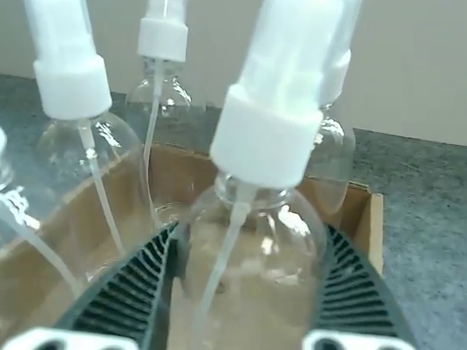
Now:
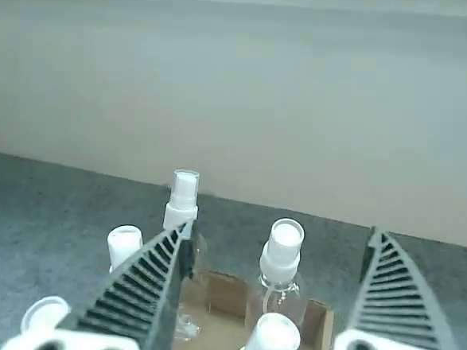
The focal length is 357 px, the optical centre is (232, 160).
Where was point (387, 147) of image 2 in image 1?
[438, 18]
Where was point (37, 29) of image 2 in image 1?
out of view
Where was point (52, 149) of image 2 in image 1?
[24, 59]
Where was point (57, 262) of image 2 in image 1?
[16, 163]
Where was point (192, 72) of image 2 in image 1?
out of view
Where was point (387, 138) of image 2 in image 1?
[439, 5]
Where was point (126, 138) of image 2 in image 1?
[108, 37]
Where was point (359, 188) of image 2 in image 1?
[397, 81]
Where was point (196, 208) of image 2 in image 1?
[184, 26]
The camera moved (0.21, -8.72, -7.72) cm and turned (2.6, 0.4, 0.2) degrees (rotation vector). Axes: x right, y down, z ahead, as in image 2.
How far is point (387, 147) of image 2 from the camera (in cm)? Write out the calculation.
Same point in image 1: (438, 18)
Lens distortion: small
Without the rotation = (438, 18) rotated by (-2.6, -0.4, -0.2) degrees = (431, 36)
Parallax in y = 36 - 147 = -111 px
Pixels from centre = 36 - 160 = -124 px
Depth = (focal length * move down - pixels from centre * move ahead) / parallax = (357 * (-8.72) - (-124) * (-7.72)) / (-111) = (-3113.04 - 957.28) / (-111) = -4070.32 / (-111) = 36.7 cm
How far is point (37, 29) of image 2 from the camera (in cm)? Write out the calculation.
Same point in image 1: out of view, so can't triangulate
Depth: about 43.9 cm
